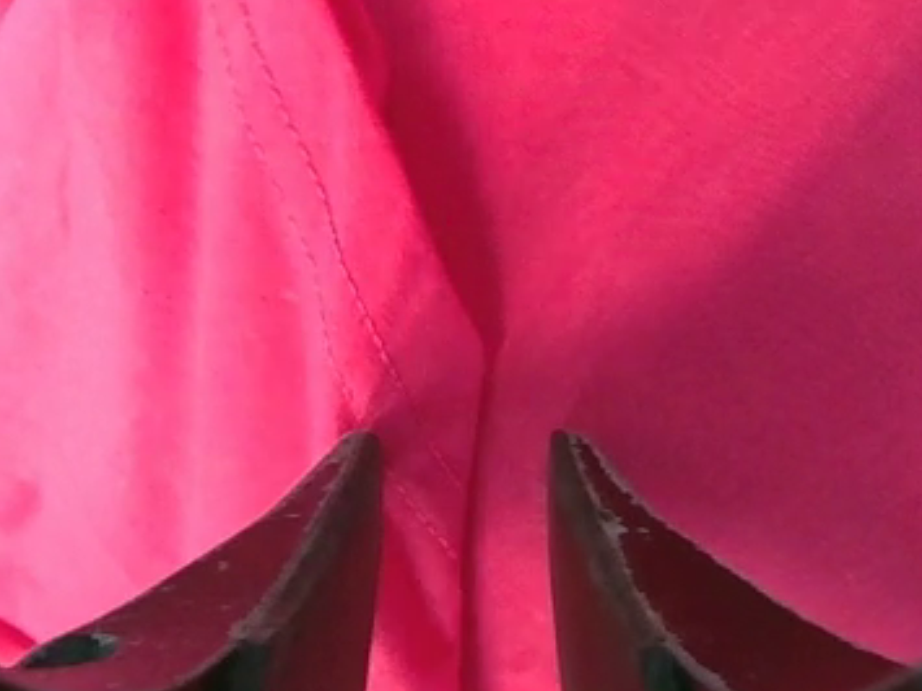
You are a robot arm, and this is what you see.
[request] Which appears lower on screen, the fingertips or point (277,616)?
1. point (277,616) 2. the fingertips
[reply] 1. point (277,616)
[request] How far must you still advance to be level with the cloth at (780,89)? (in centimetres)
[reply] 2.2 centimeters.
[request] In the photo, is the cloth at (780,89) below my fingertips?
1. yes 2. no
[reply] 2. no
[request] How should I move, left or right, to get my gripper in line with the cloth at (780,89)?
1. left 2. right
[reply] 2. right
